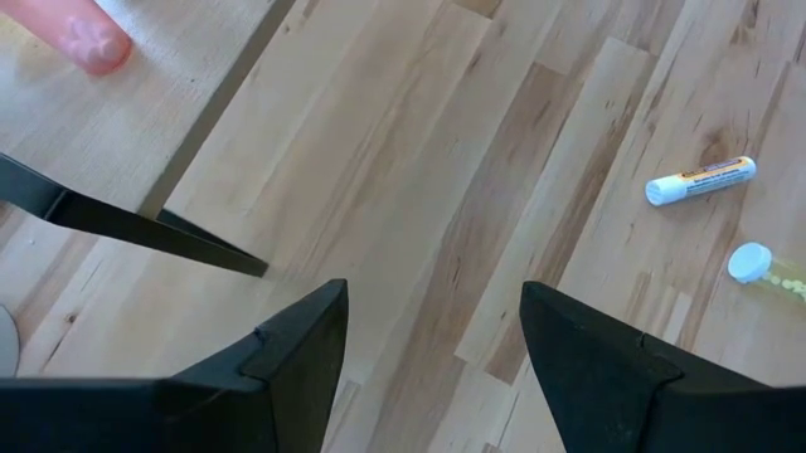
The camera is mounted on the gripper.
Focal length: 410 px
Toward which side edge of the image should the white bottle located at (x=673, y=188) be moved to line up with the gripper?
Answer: Left.
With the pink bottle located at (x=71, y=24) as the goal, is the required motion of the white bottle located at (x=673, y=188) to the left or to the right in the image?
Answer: Left.
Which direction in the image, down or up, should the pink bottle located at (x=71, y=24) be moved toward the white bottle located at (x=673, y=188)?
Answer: Down.
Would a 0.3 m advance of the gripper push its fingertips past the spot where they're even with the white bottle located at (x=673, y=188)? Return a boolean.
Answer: True
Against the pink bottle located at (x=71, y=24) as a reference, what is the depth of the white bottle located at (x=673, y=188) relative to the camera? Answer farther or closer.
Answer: Farther.
